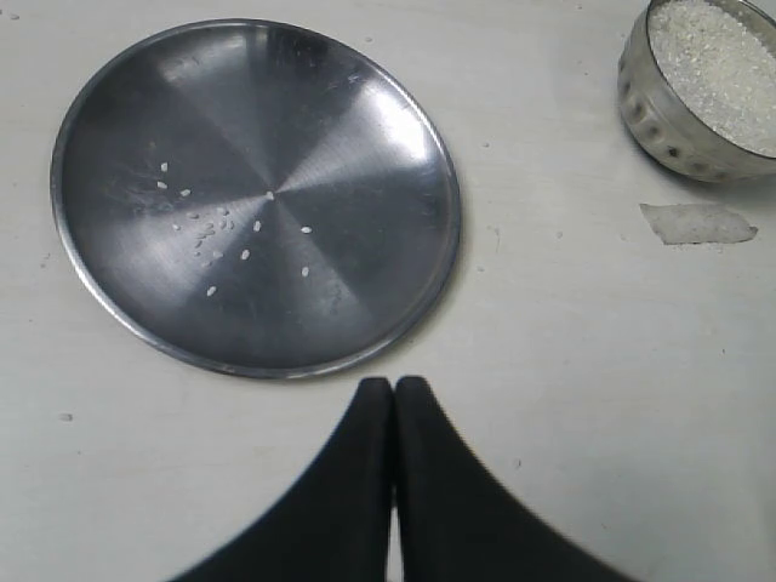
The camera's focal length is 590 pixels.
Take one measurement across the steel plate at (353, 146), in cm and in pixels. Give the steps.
Real size: about 19.9 cm
Edges: (52, 199), (460, 199)
Size in the image = 460 - 52 = 408 px
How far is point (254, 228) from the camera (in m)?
0.299
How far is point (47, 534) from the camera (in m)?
0.227
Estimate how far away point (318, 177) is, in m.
0.320
